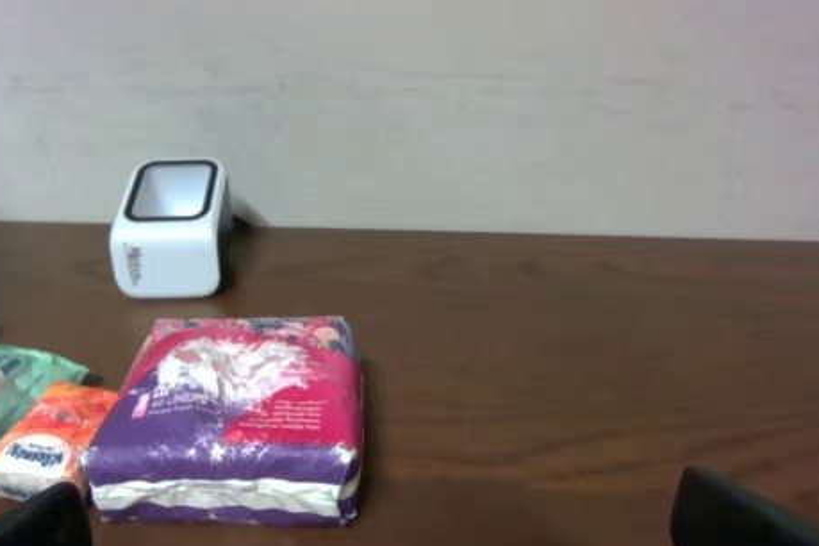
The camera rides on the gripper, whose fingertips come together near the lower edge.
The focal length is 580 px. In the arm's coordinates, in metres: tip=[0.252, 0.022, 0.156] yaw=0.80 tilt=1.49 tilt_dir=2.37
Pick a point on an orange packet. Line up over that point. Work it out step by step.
Orange packet: pixel (31, 461)
Going straight down, the gripper lands: below the image
Error right in the image ~ -0.172 m
Error up in the image ~ 0.148 m
Image right, in the arm's axes = (cos(yaw), sin(yaw)) = (cos(0.80), sin(0.80)) = (0.697, 0.717)
Image up, in the arm's axes = (-sin(yaw), cos(yaw)) = (-0.717, 0.697)
Move = error right * image right + error up * image up = -0.172 * (0.697, 0.717) + 0.148 * (-0.717, 0.697) = (-0.226, -0.020) m
Goal = tip + move = (0.252, 0.022) + (-0.226, -0.020) = (0.026, 0.002) m
Distance to move = sqrt((-0.226)**2 + (-0.020)**2) = 0.227 m
Lined up before moving (within 0.02 m)? 0.227 >= 0.02, so no
